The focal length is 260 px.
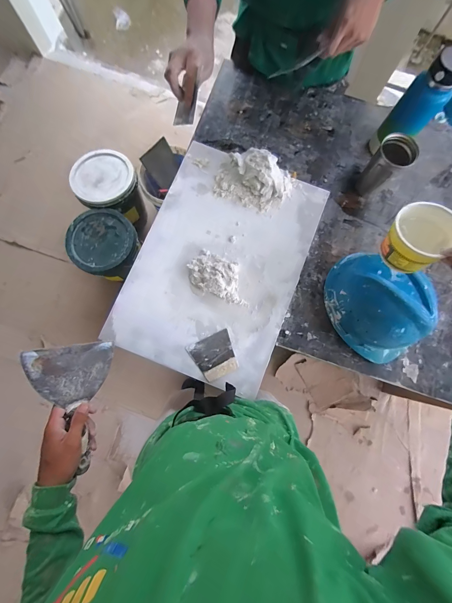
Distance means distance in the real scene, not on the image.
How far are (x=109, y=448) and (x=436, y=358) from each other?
1.42 metres

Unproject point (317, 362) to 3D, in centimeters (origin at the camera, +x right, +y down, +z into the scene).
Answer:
(48.0, 31.8, 137.8)

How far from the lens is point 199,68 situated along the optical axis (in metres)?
0.51

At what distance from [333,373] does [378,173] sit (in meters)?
1.01

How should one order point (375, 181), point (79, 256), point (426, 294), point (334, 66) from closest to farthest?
point (426, 294) → point (375, 181) → point (334, 66) → point (79, 256)

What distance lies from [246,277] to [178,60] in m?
0.47

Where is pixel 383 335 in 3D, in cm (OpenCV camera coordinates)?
(33.1, 7.1, 55.5)

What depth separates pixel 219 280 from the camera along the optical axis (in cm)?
63.1

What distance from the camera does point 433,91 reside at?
57.9 cm

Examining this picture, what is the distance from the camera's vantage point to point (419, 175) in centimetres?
74.7

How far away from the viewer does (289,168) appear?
0.75 metres

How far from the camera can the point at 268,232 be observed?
0.70 metres

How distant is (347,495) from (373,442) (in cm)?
28.1

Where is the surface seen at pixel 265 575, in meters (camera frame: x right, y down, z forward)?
(0.029, 0.199, 0.191)

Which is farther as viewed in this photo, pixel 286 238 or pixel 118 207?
pixel 118 207

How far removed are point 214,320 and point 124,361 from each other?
88.3 cm

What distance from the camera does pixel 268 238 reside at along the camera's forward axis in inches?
27.62

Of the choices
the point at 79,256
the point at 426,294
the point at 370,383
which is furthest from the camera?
the point at 370,383

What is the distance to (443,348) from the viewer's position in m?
0.68

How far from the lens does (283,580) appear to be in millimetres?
185

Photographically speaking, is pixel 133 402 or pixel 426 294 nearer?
pixel 426 294

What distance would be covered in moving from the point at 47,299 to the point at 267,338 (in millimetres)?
1558

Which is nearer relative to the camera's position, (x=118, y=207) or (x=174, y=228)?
(x=174, y=228)
